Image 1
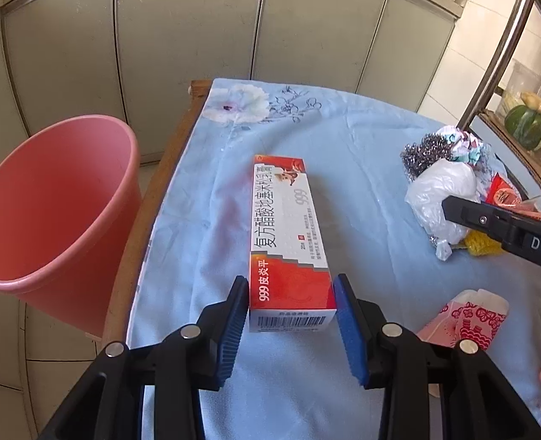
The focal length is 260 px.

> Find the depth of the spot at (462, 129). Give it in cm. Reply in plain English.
The camera is separated from the spot at (462, 129) by 45.1 cm.
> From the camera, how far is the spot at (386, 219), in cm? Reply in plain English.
The distance from the camera to the spot at (386, 219) is 21.5 cm.
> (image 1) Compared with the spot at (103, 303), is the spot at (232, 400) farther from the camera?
no
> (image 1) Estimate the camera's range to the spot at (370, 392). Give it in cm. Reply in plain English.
The spot at (370, 392) appears at a camera distance of 12.5 cm.
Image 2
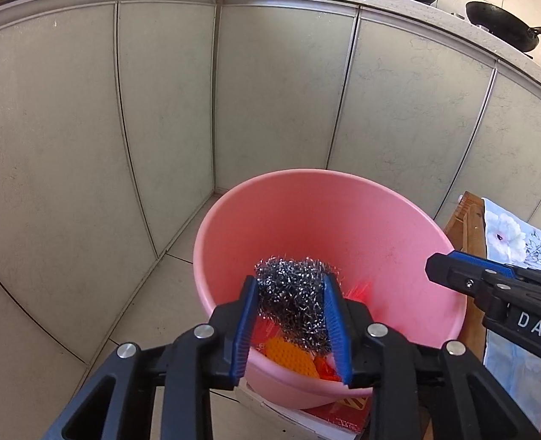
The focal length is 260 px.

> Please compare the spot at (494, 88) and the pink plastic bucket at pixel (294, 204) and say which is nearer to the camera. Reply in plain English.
Looking at the spot at (494, 88) and the pink plastic bucket at pixel (294, 204), the camera sits closer to the pink plastic bucket at pixel (294, 204).
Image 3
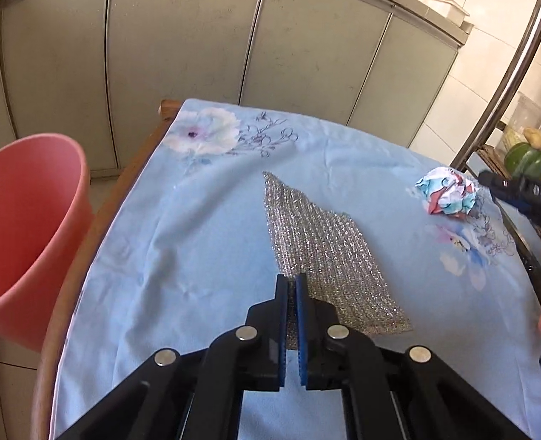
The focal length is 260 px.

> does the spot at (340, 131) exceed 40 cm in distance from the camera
no
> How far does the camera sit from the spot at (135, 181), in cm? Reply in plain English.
From the lens, the spot at (135, 181) is about 20.4 cm away.
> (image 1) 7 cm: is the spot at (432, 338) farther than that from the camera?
yes
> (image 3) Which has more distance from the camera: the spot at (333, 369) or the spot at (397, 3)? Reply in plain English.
Between the spot at (397, 3) and the spot at (333, 369), the one lying at greater depth is the spot at (397, 3).
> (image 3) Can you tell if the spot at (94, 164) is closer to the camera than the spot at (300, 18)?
no
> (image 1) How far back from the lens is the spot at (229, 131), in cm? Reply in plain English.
The estimated depth of the spot at (229, 131) from the camera is 25.9 cm.
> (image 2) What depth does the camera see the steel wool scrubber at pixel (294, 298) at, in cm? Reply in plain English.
The camera is separated from the steel wool scrubber at pixel (294, 298) by 13.1 cm.
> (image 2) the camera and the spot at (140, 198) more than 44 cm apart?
yes
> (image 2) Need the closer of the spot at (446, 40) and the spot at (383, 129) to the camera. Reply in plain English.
Looking at the spot at (446, 40) and the spot at (383, 129), what sits nearer the lens is the spot at (446, 40).
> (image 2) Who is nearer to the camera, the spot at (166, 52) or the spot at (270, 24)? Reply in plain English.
Of the spot at (166, 52) and the spot at (270, 24), the camera is closer to the spot at (166, 52).
